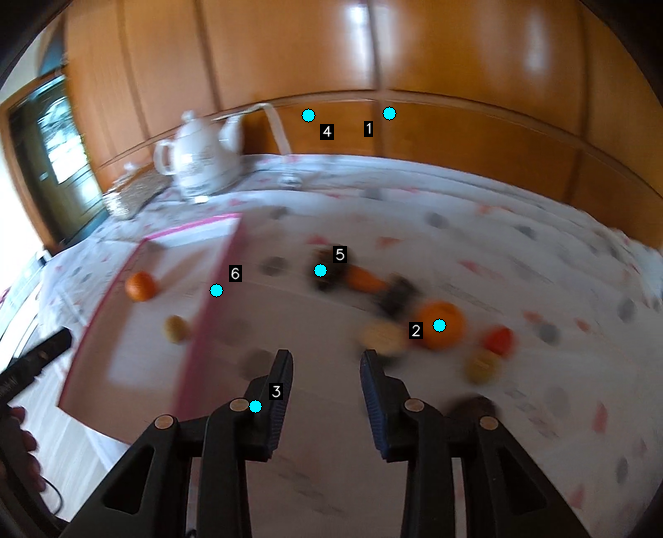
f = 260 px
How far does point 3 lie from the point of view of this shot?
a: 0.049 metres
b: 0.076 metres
b
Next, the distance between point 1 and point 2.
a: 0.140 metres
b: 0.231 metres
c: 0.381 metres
c
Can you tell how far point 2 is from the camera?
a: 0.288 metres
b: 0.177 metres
b
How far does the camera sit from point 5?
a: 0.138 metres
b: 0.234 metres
b
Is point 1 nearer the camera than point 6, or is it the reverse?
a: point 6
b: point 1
a
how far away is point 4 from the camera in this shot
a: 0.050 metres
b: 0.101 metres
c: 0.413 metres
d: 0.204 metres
c
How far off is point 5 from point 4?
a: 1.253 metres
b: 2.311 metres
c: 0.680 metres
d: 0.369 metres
d
